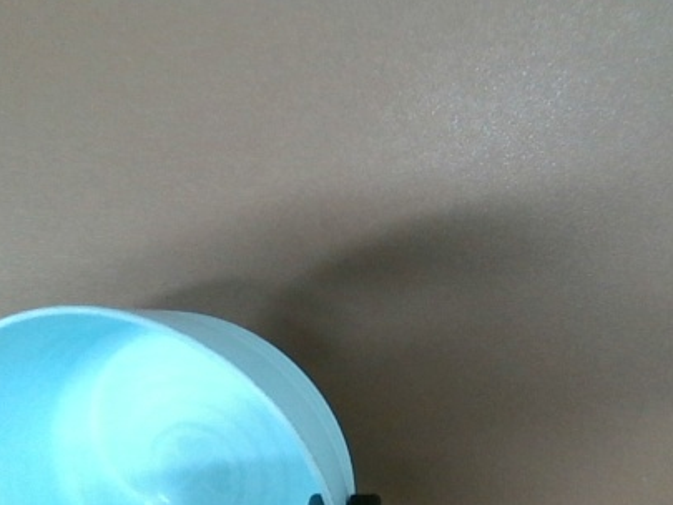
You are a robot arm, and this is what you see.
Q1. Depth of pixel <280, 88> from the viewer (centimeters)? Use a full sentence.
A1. From the viewpoint of this photo, pixel <280, 88> is 23.0 cm away.

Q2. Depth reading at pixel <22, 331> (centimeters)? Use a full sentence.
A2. The distance between the camera and pixel <22, 331> comes out to 14.9 cm.

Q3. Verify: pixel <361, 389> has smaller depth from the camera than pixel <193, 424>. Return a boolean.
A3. false

